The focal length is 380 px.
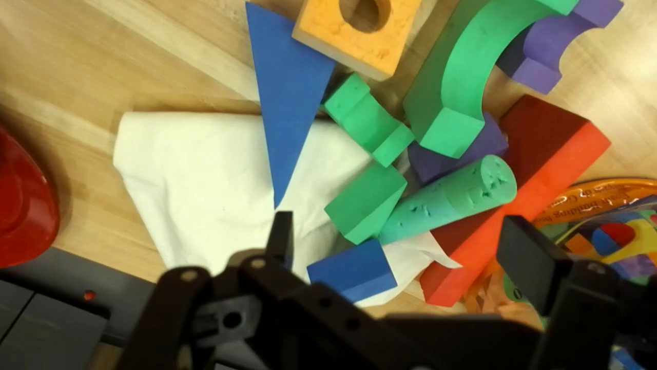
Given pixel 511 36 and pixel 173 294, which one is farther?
pixel 511 36

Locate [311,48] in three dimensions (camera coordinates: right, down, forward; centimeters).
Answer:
(-1.3, -10.0, 27.4)

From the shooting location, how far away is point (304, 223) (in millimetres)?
390

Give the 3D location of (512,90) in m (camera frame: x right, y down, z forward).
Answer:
(0.168, -0.087, 0.346)

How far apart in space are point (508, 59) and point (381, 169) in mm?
136

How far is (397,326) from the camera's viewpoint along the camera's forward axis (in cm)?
9.3

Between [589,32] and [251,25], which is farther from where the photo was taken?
[589,32]

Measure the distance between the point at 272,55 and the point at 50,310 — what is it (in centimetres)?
244.8

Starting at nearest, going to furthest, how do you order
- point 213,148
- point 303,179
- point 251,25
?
point 251,25
point 213,148
point 303,179

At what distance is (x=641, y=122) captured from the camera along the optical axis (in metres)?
0.368

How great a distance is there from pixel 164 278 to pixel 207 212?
0.900 ft

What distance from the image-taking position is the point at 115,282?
6.817 feet

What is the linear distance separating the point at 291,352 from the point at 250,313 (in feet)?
0.074

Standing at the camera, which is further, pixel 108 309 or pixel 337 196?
pixel 108 309

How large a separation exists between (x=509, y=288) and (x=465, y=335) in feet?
1.235

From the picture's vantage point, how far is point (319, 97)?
0.290m

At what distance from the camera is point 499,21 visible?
0.876ft

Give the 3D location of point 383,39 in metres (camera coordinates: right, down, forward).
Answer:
(0.038, -0.102, 0.264)

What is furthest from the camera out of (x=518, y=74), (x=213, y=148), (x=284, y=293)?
(x=213, y=148)

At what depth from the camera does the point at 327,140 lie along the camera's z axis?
343mm

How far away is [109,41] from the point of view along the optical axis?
31.0cm

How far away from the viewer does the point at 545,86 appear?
0.300 metres

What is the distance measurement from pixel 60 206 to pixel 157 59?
216 mm
